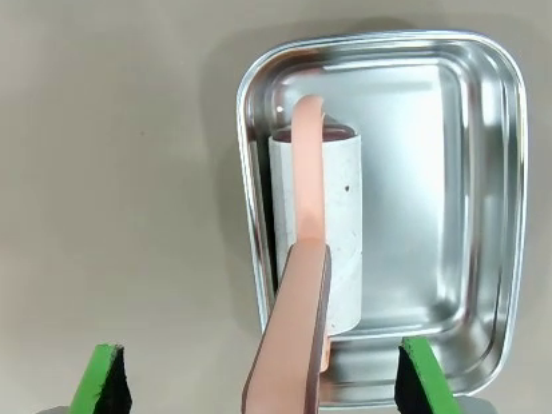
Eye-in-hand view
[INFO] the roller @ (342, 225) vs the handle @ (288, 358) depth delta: 8.8 centimetres
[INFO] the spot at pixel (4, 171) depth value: 27.9 centimetres
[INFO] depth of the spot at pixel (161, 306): 29.7 centimetres
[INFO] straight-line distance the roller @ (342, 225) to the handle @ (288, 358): 9.9 centimetres
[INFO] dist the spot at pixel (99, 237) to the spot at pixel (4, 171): 7.8 centimetres
